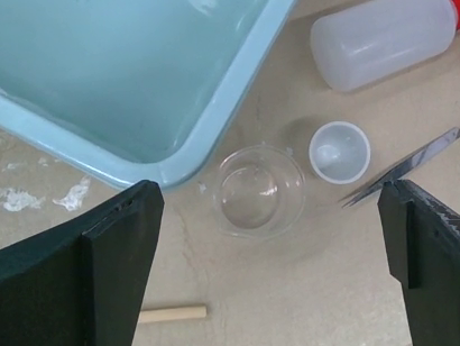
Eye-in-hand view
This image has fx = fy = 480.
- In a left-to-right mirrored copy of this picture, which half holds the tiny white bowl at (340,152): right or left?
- left
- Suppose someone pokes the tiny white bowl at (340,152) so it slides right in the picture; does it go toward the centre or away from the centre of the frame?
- away from the centre
